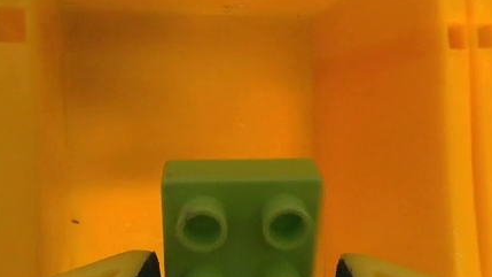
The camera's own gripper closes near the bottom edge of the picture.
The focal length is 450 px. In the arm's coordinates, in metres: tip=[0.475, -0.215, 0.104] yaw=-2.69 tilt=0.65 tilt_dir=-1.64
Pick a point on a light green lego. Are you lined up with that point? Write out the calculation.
Light green lego: at (242, 255)
Going straight down, the gripper lands at: (247, 274)
Error right in the picture: about -0.003 m
Error up in the picture: about 0.005 m
Picture right, in the arm's axes = (cos(yaw), sin(yaw)) = (cos(-2.69), sin(-2.69)) = (-0.900, -0.436)
Picture up, in the arm's axes = (-sin(yaw), cos(yaw)) = (0.436, -0.900)
Move = error right * picture right + error up * picture up = -0.003 * (-0.900, -0.436) + 0.005 * (0.436, -0.900) = (0.005, -0.003) m
New position = tip + move = (0.475, -0.215) + (0.005, -0.003) = (0.480, -0.218) m
Distance to move = sqrt(0.005^2 + (-0.003)^2) = 0.006 m
Lined up (within 0.02 m)? 0.006 < 0.02, so yes
